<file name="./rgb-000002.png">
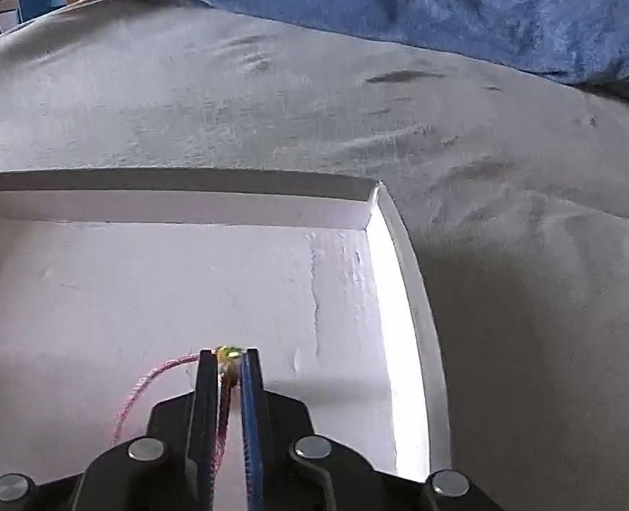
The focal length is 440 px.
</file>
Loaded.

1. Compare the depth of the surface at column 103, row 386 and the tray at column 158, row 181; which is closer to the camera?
surface at column 103, row 386
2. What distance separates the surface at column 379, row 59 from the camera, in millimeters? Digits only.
557
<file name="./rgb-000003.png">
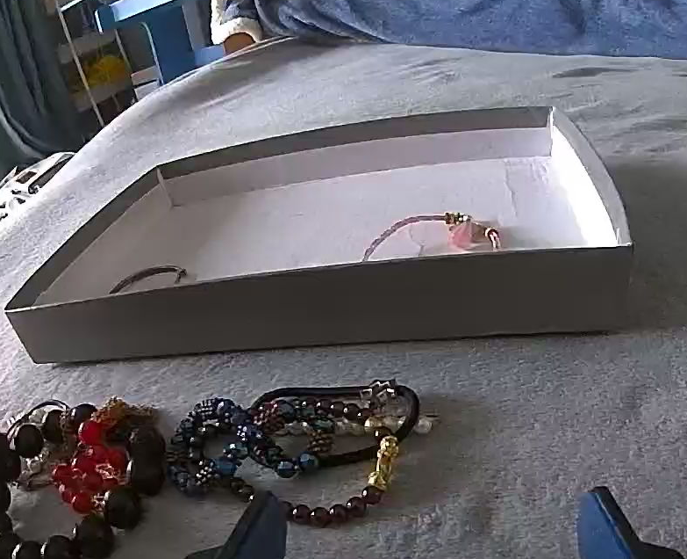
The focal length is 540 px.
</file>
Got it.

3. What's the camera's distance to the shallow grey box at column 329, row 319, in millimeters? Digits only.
207
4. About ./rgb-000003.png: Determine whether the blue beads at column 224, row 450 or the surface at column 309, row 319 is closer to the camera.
blue beads at column 224, row 450
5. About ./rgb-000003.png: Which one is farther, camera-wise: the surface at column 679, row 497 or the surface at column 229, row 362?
surface at column 229, row 362
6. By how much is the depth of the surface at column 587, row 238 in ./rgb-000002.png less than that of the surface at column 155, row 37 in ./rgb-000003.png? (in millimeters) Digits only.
1517
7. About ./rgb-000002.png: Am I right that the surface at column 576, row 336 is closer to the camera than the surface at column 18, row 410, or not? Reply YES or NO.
NO
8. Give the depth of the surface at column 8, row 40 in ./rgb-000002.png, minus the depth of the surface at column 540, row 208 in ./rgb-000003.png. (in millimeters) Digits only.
219
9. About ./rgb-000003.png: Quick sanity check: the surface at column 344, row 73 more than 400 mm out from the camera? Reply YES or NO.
YES
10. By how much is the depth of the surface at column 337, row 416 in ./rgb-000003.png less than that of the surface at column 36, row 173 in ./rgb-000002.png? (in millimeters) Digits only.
46
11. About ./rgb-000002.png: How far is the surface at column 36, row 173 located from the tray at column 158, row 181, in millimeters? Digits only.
80
